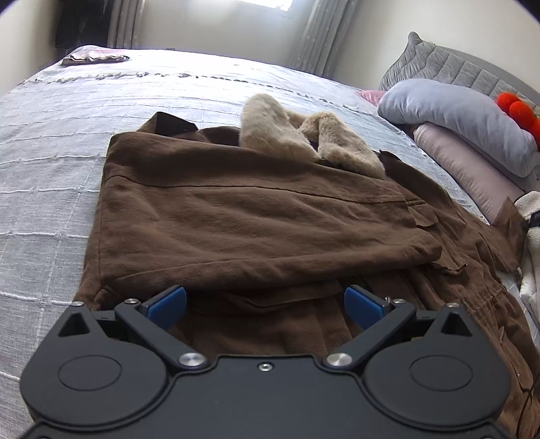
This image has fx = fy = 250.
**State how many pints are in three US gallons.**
There are 24 US pints in three US gallons.

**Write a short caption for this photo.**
Folded brown coat on a bed

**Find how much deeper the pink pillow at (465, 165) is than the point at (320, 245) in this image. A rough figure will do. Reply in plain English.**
The gap is 43 cm.

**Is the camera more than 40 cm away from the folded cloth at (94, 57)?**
yes

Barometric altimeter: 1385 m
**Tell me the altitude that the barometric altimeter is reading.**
The barometric altimeter reads 1385 m.

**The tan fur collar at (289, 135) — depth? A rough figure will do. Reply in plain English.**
Close to 37 cm.

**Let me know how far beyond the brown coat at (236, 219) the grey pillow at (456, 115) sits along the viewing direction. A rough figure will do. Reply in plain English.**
Just about 41 cm.

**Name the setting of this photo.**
A bedroom

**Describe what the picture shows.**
A brown coat with a tan fluffy collar lies partly folded on a bed with a pale grey cover and pillows, with a dark gripper with blue parts in the foreground.

